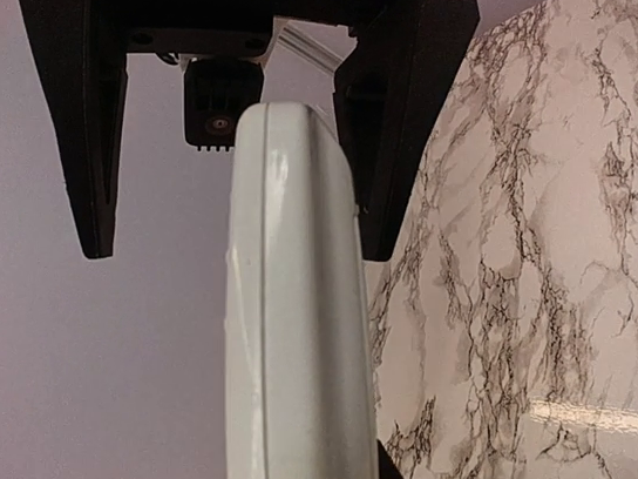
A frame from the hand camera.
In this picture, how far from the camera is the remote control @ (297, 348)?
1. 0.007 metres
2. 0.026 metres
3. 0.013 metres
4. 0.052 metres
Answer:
4. 0.052 metres
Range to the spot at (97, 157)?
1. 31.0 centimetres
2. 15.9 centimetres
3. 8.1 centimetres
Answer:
3. 8.1 centimetres
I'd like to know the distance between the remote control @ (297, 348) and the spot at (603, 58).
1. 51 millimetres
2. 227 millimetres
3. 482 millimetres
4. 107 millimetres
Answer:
3. 482 millimetres
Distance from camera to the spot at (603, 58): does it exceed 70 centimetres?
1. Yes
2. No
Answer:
2. No
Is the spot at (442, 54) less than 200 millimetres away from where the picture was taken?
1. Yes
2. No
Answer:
1. Yes
